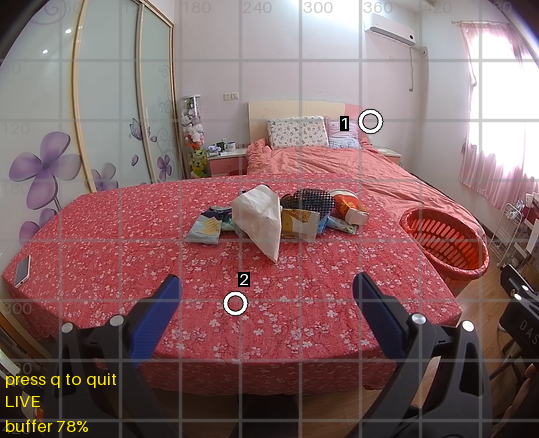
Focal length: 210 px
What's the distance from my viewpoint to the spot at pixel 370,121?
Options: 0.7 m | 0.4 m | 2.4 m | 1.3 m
2.4 m
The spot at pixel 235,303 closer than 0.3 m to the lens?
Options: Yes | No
Yes
